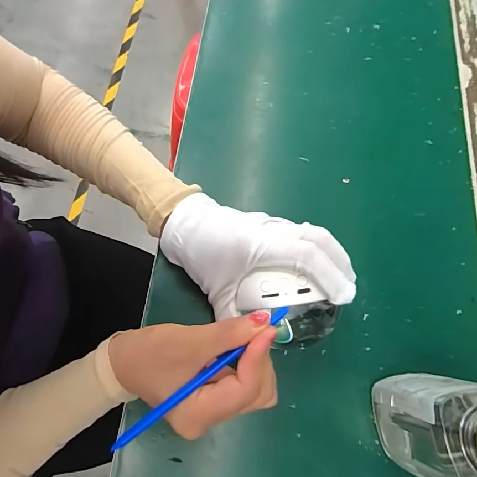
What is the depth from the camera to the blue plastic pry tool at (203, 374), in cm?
20.2
